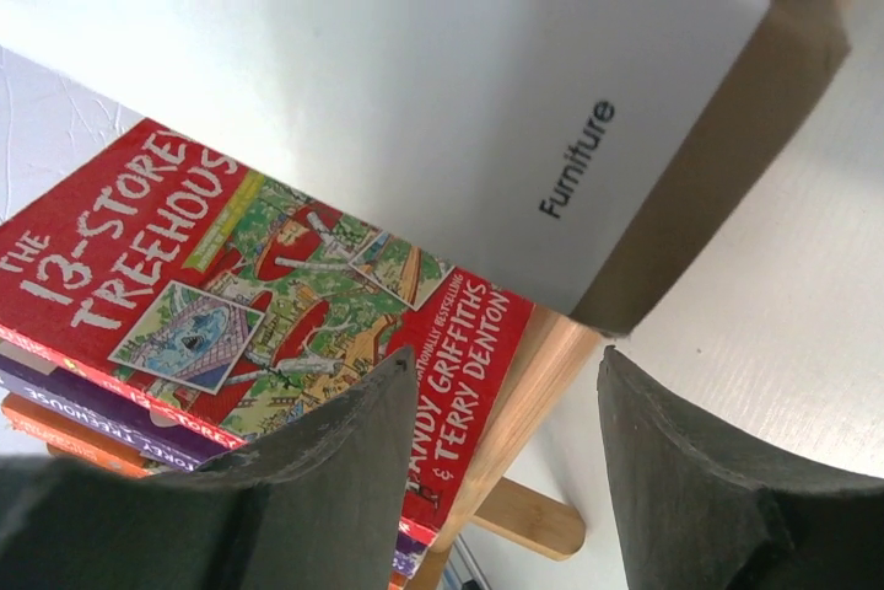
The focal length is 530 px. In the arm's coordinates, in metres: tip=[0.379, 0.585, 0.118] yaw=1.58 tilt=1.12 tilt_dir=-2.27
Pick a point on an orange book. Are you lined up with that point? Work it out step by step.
Orange book: at (66, 435)
Where the gripper would land if it went straight down: (552, 345)
Error right in the picture ≈ -0.164 m
Error up in the picture ≈ -0.065 m
Picture right, in the arm's axes = (cos(yaw), sin(yaw)) = (cos(1.58), sin(1.58)) = (-0.009, 1.000)
Picture up, in the arm's axes = (-sin(yaw), cos(yaw)) = (-1.000, -0.009)
Move = error right * picture right + error up * picture up = -0.164 * (-0.009, 1.000) + (-0.065) * (-1.000, -0.009) = (0.066, -0.163) m
Goal = tip + move = (0.379, 0.585) + (0.066, -0.163) = (0.445, 0.422) m
Length of the move = sqrt(0.066^2 + (-0.163)^2) = 0.176 m
Lined up (within 0.02 m)? 0.176 >= 0.02, so no
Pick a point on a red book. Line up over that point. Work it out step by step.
Red book: at (193, 285)
Where the gripper would land if it went straight down: (552, 345)
Error right in the picture ≈ -0.122 m
Error up in the picture ≈ 0.004 m
Picture right, in the arm's axes = (cos(yaw), sin(yaw)) = (cos(1.58), sin(1.58)) = (-0.009, 1.000)
Picture up, in the arm's axes = (-sin(yaw), cos(yaw)) = (-1.000, -0.009)
Move = error right * picture right + error up * picture up = -0.122 * (-0.009, 1.000) + 0.004 * (-1.000, -0.009) = (-0.003, -0.122) m
Goal = tip + move = (0.379, 0.585) + (-0.003, -0.122) = (0.376, 0.463) m
Length of the move = sqrt((-0.003)^2 + (-0.122)^2) = 0.122 m
Lined up to begin with (within 0.02 m)? 0.122 >= 0.02, so no
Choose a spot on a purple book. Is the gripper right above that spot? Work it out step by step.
Purple book: at (44, 384)
Where the gripper would land if it went straight down: (552, 345)
Error right in the picture ≈ -0.140 m
Error up in the picture ≈ -0.033 m
Picture right, in the arm's axes = (cos(yaw), sin(yaw)) = (cos(1.58), sin(1.58)) = (-0.009, 1.000)
Picture up, in the arm's axes = (-sin(yaw), cos(yaw)) = (-1.000, -0.009)
Move = error right * picture right + error up * picture up = -0.140 * (-0.009, 1.000) + (-0.033) * (-1.000, -0.009) = (0.034, -0.140) m
Goal = tip + move = (0.379, 0.585) + (0.034, -0.140) = (0.413, 0.445) m
Length of the move = sqrt(0.034^2 + (-0.140)^2) = 0.144 m
Lined up (within 0.02 m)? 0.144 >= 0.02, so no
